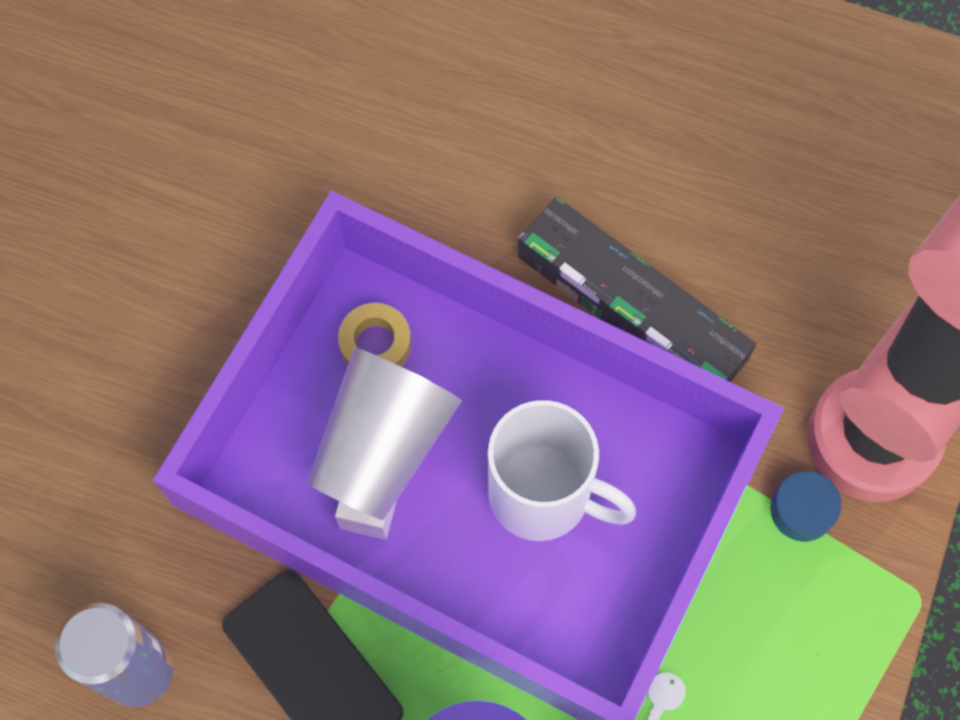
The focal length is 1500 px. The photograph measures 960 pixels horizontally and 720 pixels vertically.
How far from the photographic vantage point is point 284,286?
1133mm

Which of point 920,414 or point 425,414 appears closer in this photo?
point 920,414

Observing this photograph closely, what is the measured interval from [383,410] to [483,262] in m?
0.220

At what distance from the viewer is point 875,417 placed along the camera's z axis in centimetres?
102.6

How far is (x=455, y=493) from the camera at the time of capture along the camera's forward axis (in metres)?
1.152

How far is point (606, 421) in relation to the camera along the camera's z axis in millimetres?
1171

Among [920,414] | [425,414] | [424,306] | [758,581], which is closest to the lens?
[920,414]

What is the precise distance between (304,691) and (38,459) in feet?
0.916

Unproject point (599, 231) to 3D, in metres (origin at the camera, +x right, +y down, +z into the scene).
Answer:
(0.094, -0.101, 1.187)

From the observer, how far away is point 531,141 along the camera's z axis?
1258 millimetres

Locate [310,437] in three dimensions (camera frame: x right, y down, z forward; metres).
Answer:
(-0.132, 0.060, 1.168)

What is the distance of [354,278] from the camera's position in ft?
3.980

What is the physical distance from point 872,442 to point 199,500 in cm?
48.8

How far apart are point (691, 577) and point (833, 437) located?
169 mm

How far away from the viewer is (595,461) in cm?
105.1

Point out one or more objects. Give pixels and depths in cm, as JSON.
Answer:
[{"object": "can", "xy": [113, 655], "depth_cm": 98.2}, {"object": "box", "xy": [629, 291], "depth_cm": 117.0}]

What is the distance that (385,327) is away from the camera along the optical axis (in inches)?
47.12

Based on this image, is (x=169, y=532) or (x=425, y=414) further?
(x=169, y=532)
